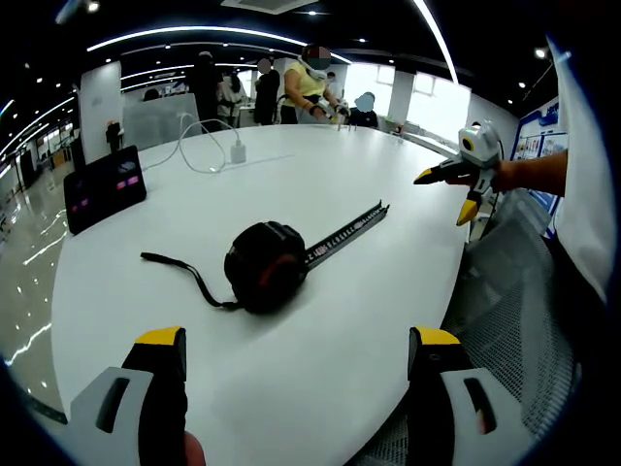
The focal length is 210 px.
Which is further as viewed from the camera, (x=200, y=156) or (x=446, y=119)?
(x=446, y=119)

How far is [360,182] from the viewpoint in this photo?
54.8cm

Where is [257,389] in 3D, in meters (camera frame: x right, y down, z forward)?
(-0.043, 0.142, 0.146)

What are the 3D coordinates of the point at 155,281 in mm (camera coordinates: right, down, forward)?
(-200, 62, 218)

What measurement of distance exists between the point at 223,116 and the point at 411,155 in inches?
99.63

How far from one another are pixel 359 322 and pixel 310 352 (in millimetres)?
68

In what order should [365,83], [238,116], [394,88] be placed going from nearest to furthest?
[238,116] < [394,88] < [365,83]

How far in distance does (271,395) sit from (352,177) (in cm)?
55.5

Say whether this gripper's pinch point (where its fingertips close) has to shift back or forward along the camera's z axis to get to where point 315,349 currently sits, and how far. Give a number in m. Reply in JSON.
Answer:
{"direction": "forward", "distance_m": 0.071}

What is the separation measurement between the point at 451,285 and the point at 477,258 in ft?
0.36

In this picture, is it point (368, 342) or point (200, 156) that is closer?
point (368, 342)

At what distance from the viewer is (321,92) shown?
139.3 centimetres

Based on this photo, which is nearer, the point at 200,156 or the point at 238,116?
the point at 200,156

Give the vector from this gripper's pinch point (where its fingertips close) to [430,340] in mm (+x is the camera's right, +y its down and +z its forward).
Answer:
(62, -4, -34)

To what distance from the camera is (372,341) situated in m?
0.20

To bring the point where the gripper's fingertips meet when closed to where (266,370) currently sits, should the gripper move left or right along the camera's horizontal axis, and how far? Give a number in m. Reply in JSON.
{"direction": "left", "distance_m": 0.040}

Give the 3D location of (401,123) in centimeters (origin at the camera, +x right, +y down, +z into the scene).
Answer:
(261.4, -300.1, 448.1)

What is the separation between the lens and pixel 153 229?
0.972 ft

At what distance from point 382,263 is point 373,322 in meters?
0.11

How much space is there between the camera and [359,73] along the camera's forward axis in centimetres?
455.4

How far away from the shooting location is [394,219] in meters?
0.40

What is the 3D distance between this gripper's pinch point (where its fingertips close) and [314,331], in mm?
98

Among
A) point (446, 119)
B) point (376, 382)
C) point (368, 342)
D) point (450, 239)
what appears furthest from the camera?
point (446, 119)

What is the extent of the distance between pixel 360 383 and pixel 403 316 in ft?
0.34

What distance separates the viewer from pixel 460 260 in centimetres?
31.7

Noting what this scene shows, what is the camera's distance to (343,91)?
4.96 meters

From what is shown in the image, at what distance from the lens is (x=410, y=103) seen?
13.323ft
